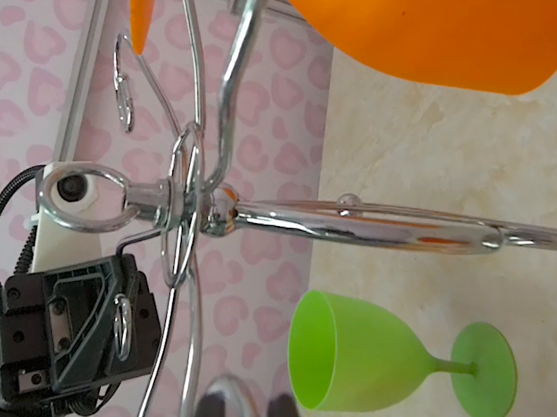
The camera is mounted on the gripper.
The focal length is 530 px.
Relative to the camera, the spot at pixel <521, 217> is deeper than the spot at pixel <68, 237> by 11.3 cm.
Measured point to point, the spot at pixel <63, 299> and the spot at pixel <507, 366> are 35.3 cm apart.
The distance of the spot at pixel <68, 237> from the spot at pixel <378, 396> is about 24.9 cm.
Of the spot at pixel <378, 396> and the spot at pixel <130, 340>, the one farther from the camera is the spot at pixel <378, 396>.
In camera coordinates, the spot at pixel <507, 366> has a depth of 46.8 cm.
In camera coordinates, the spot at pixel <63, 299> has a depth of 32.5 cm.
